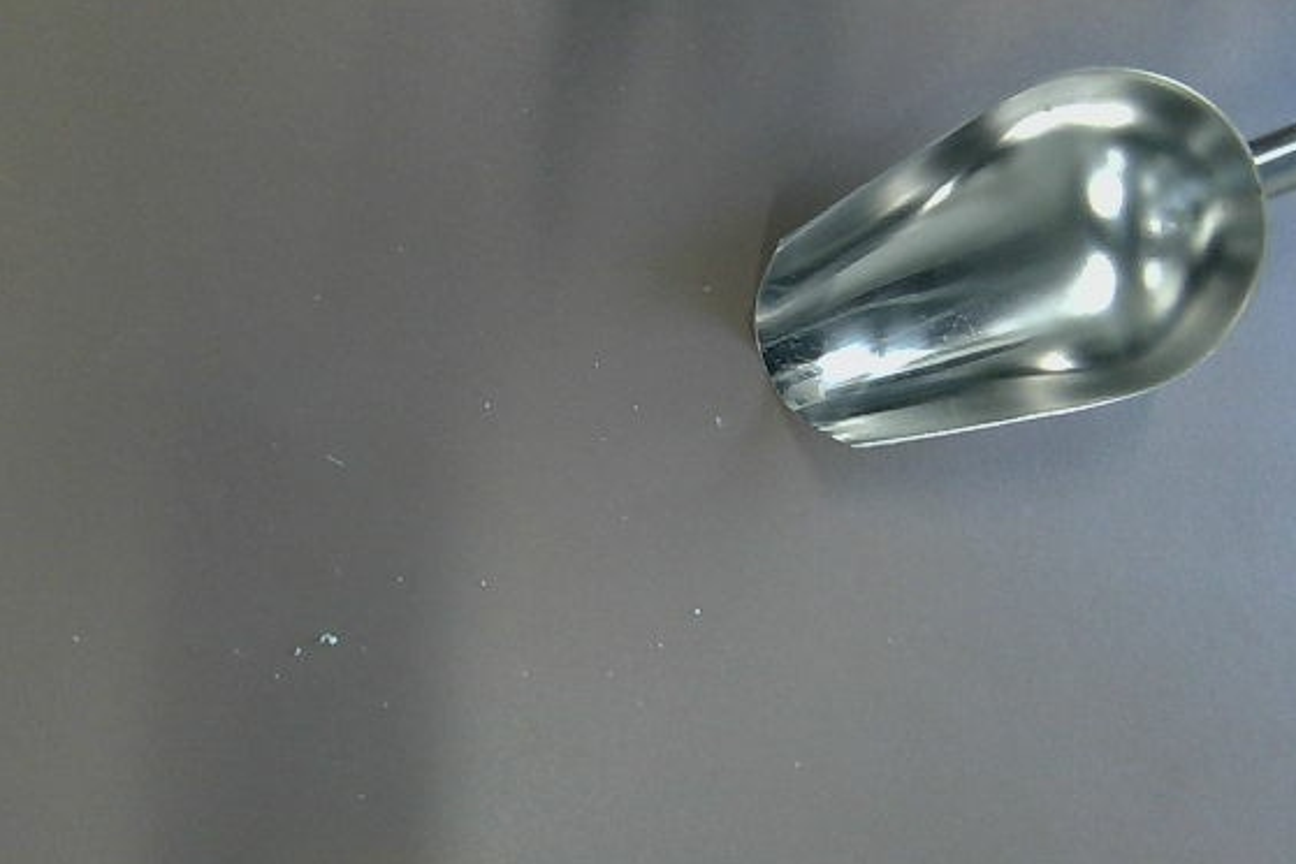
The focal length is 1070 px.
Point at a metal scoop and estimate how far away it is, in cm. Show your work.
Pixel: (1058, 258)
Edge pixels: (1002, 103), (1146, 391)
Size in the image = sqrt((1146 - 1002)^2 + (391 - 103)^2) = 322 px
Actual size ≈ 9.7 cm
Depth = focal length * actual size / size in the image = 1070 * 9.7 / 322 = 32.2 cm
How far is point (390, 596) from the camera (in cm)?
34.4
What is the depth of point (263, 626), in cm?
34.2
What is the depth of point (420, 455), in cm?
34.4
